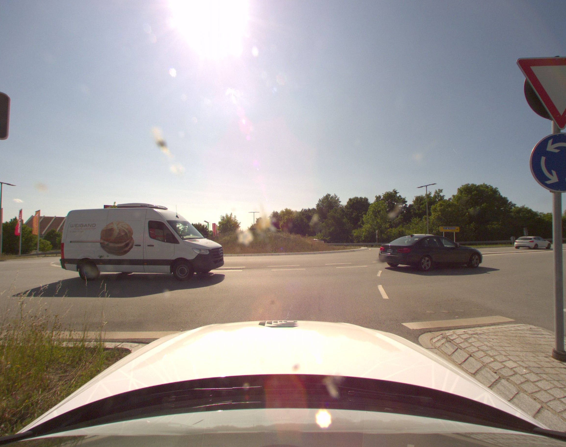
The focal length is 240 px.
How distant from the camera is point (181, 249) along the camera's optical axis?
787cm

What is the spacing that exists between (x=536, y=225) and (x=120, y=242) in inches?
2577

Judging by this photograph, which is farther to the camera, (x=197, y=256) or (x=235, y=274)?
(x=235, y=274)

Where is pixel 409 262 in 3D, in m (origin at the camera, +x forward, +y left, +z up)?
(9.27, -4.85, -1.49)

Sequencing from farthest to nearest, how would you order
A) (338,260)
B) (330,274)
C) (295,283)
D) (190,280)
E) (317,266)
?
1. (338,260)
2. (317,266)
3. (330,274)
4. (190,280)
5. (295,283)

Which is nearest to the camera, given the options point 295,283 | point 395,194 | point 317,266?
point 295,283

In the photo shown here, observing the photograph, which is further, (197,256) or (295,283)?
(197,256)

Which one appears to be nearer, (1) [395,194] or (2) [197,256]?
(2) [197,256]

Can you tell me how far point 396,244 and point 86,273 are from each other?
1178 centimetres

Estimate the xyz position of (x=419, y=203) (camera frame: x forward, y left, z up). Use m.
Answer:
(58.10, -32.62, 4.71)

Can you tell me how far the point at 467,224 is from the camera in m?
44.6

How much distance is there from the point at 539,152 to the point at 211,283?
739 centimetres

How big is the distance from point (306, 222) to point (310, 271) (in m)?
62.1

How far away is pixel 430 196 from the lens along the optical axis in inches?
2200

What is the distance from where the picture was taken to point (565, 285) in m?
6.68

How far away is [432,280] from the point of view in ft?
24.7

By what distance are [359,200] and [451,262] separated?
6138 cm

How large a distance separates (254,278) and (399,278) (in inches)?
188

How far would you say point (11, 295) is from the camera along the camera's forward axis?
6.12 m

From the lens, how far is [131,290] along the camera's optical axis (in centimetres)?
646

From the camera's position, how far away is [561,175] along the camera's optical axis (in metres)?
2.55

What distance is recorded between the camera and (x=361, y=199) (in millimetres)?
69234

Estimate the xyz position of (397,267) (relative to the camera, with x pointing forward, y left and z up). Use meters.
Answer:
(10.43, -4.94, -1.90)
